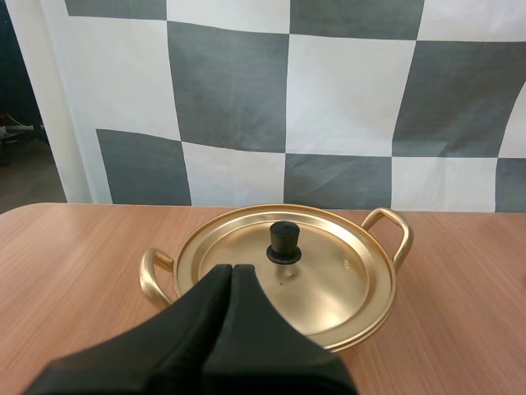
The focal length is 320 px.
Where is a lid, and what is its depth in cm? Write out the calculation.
Pixel: (331, 283)
Opposite edges: (194, 233), (391, 302)
Size in the image = √((391 - 194)² + (302 - 233)²) = 209 px
True size ≈ 16.6 cm
Distance = focal length × true size / size in the image = 320 × 16.6 / 209 = 25.4 cm
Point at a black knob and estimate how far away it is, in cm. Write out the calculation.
Pixel: (283, 251)
Opposite edges: (283, 221), (283, 263)
Size in the image = 263 - 221 = 42 px
True size ≈ 3.3 cm
Distance = focal length × true size / size in the image = 320 × 3.3 / 42 = 25.1 cm
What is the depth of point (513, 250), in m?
0.389
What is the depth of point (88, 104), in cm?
48.2
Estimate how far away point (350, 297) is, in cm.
22.6
